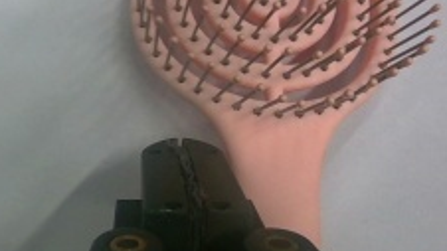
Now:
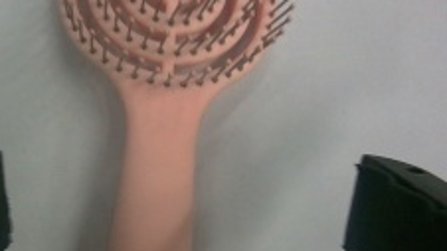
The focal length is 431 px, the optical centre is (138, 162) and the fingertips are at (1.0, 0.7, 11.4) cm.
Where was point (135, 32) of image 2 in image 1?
[231, 53]
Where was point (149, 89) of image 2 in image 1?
[257, 122]
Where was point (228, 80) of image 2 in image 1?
[352, 105]
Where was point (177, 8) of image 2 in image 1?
[280, 22]
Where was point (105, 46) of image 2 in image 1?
[196, 73]
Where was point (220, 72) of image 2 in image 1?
[342, 96]
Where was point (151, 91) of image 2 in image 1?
[259, 124]
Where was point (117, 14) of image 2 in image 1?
[207, 34]
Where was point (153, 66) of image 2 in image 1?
[258, 92]
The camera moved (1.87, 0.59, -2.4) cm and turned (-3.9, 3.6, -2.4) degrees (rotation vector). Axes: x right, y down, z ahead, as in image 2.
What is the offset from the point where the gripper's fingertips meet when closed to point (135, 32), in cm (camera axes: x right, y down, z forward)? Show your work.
In image 1: (231, 53)
Lens distortion: small
With the camera's turn undone = (231, 53) rotated by (3.9, -3.6, 2.4) degrees = (210, 26)
Parallax in x = 210 - 135 = 75 px
Pixels from centre = 210 - 138 = 72 px
Depth = (focal length · move right - pixels from centre · move ahead) / parallax = (431 · 1.87 - 72 · (-2.4)) / 75 = (805.97 - (-172.8)) / 75 = 978.77 / 75 = 13.1 cm
Right of the camera = (x - centre x) · depth / focal length = (135 - 138) · 13.1 / 431 = -0.1 cm
Down from the camera = (y - centre y) · depth / focal length = (32 - 162) · 13.1 / 431 = -4.0 cm
From the fingertips = (right, down, depth) - fingertips = (-0.1, -4.0, 13.1) - (1.0, 0.7, 11.4) = (-1.1, -4.7, 1.7) cm
Between the fingers? no
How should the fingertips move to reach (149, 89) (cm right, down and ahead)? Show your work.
In image 1: (257, 122)
Lens distortion: small
With the camera's turn undone = (257, 122) rotated by (3.9, -3.6, 2.4) degrees = (231, 97)
Parallax in x = 231 - 149 = 82 px
Pixels from centre = 231 - 138 = 93 px
Depth = (focal length · move right - pixels from centre · move ahead) / parallax = (431 · 1.87 - 93 · (-2.4)) / 82 = (805.97 - (-223.2)) / 82 = 1029.17 / 82 = 12.6 cm
Right of the camera = (x - centre x) · depth / focal length = (149 - 138) · 12.6 / 431 = 0.3 cm
Down from the camera = (y - centre y) · depth / focal length = (89 - 162) · 12.6 / 431 = -2.1 cm
From the fingertips = (right, down, depth) - fingertips = (0.3, -2.1, 12.6) - (1.0, 0.7, 11.4) = (-0.7, -2.8, 1.2) cm
Between the fingers? no
